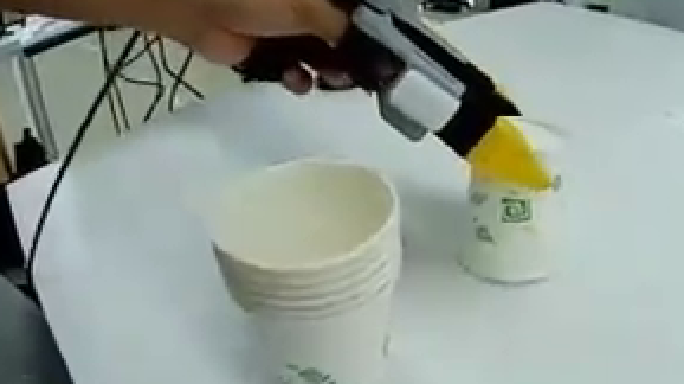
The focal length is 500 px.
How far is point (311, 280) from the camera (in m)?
0.161
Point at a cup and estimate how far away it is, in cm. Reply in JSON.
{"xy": [301, 231], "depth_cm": 21.1}
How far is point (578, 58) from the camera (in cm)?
76.0
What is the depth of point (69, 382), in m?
0.244
